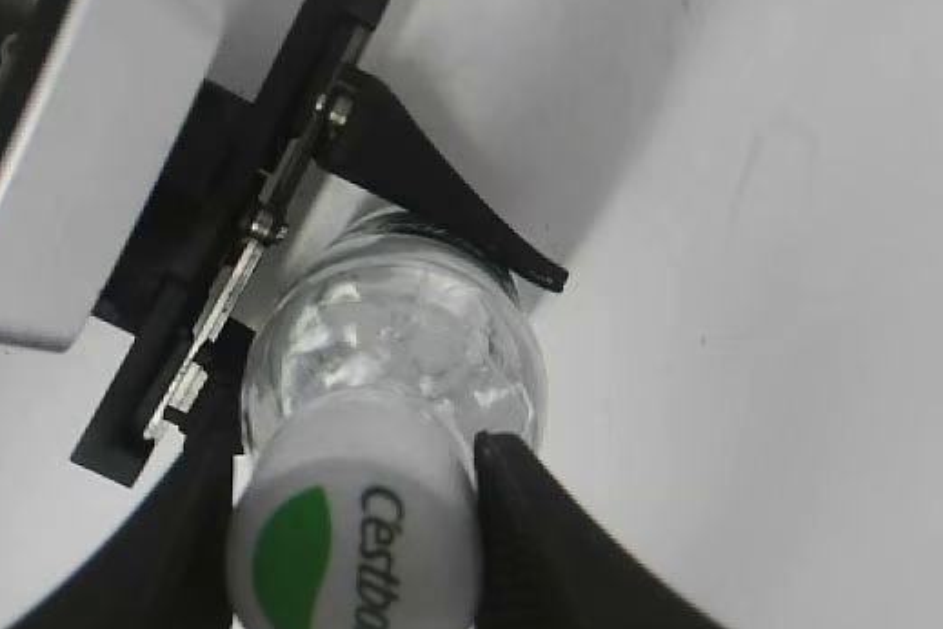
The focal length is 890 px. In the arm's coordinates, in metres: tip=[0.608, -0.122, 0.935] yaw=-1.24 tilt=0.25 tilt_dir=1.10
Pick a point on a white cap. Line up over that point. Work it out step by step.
White cap: pixel (355, 559)
Spot straight below the gripper: (357, 507)
Error right in the picture: about 0.003 m
Error up in the picture: about 0.001 m
Picture right, in the arm's axes = (cos(yaw), sin(yaw)) = (cos(-1.24), sin(-1.24)) = (0.325, -0.946)
Picture up, in the arm's axes = (-sin(yaw), cos(yaw)) = (0.946, 0.325)
Move = error right * picture right + error up * picture up = 0.003 * (0.325, -0.946) + 0.001 * (0.946, 0.325) = (0.002, -0.003) m
Target = tip + move = (0.608, -0.122) + (0.002, -0.003) = (0.610, -0.125) m
Length of the move = sqrt(0.002^2 + (-0.003)^2) = 0.004 m
Already lined up (within 0.02 m)? 0.004 < 0.02, so yes
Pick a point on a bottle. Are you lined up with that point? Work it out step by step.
Bottle: pixel (400, 349)
Spot straight below the gripper: (357, 507)
Error right in the picture: about 0.001 m
Error up in the picture: about 0.010 m
Picture right, in the arm's axes = (cos(yaw), sin(yaw)) = (cos(-1.24), sin(-1.24)) = (0.325, -0.946)
Picture up, in the arm's axes = (-sin(yaw), cos(yaw)) = (0.946, 0.325)
Move = error right * picture right + error up * picture up = 0.001 * (0.325, -0.946) + 0.010 * (0.946, 0.325) = (0.010, 0.002) m
Target = tip + move = (0.608, -0.122) + (0.010, 0.002) = (0.618, -0.120) m
Length of the move = sqrt(0.010^2 + 0.002^2) = 0.010 m
Lined up (within 0.02 m)? 0.010 < 0.02, so yes
